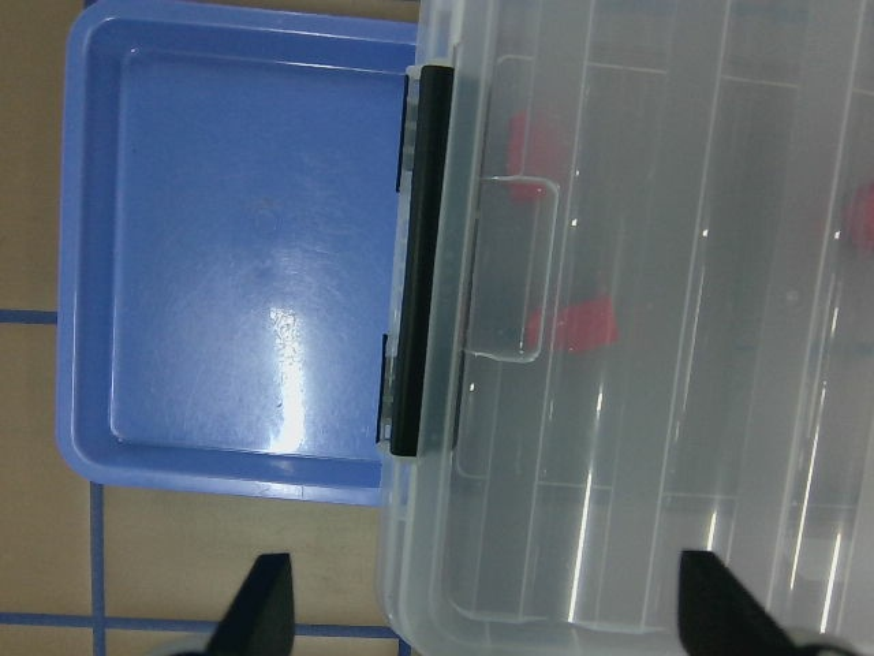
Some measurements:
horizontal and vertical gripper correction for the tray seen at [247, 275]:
left: 153mm and up: 66mm
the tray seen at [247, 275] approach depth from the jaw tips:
308mm
